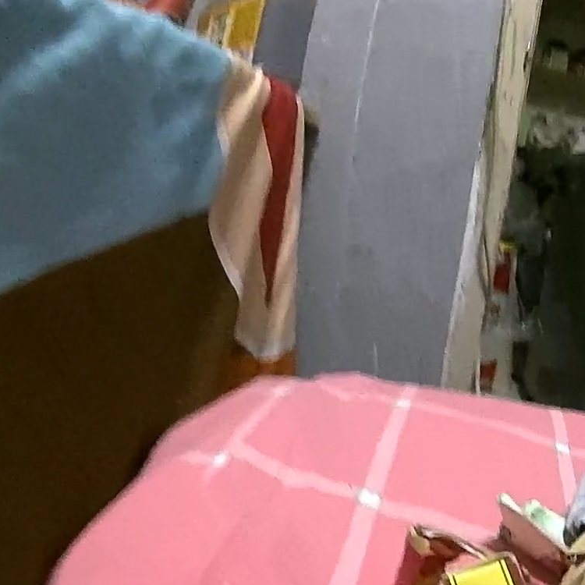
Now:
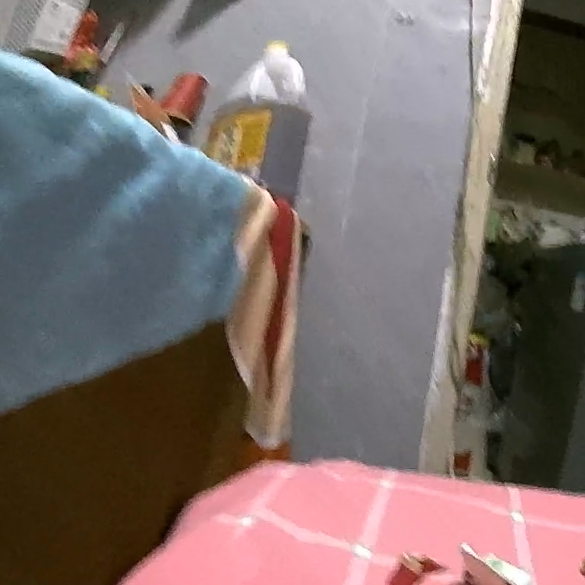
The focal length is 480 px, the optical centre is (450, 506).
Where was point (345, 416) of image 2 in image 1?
[359, 323]
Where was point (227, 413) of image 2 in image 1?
[213, 321]
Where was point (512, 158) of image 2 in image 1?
[543, 63]
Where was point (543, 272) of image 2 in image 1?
[576, 180]
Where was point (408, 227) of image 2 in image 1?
[431, 117]
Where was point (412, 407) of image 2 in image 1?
[434, 313]
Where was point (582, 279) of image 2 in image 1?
out of view
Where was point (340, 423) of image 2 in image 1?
[353, 331]
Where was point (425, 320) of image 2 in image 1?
[450, 218]
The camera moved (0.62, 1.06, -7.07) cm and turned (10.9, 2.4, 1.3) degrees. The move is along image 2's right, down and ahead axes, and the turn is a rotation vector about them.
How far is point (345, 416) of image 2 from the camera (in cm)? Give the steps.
In image 1: (359, 323)
Lens distortion: too large to triangulate
Depth: about 70.9 cm
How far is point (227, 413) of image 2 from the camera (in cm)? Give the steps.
In image 1: (213, 321)
Lens distortion: too large to triangulate
Depth: about 38.0 cm
